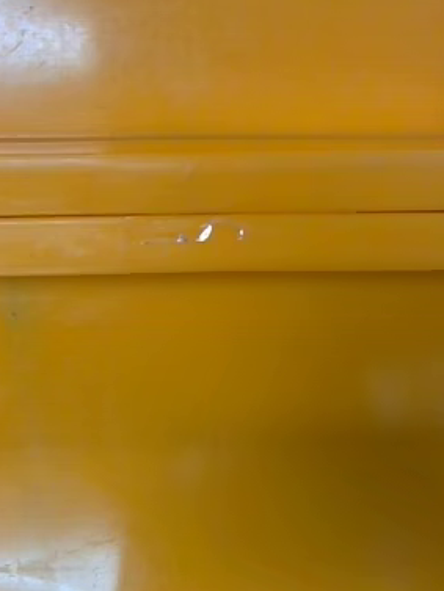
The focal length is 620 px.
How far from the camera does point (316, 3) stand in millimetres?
211

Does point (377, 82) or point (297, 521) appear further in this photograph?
point (297, 521)

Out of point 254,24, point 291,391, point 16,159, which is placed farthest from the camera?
point 291,391

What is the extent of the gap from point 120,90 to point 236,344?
0.099 m

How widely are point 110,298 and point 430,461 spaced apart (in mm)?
144

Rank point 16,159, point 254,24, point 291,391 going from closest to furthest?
point 16,159 → point 254,24 → point 291,391

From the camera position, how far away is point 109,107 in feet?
0.699

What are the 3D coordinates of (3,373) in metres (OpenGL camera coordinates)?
(-0.084, -0.030, -0.231)

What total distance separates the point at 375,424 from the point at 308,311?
0.055 m

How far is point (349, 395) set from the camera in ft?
0.793

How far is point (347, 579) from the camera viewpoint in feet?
0.854

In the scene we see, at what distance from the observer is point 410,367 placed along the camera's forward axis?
0.241 meters

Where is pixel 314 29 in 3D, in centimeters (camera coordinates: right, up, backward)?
(3.0, 8.8, -21.2)

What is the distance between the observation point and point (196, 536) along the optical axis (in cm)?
25.1

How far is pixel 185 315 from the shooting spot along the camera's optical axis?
9.08 inches

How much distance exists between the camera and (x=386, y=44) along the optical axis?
0.215 meters

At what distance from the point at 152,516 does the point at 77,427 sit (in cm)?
5.0

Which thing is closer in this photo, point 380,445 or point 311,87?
point 311,87

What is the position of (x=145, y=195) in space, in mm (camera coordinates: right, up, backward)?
(-19, 25, -156)

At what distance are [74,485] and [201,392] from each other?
65mm

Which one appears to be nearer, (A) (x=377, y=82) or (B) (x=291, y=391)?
(A) (x=377, y=82)

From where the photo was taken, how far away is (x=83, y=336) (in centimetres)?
23.0

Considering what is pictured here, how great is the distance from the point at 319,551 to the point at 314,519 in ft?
0.052
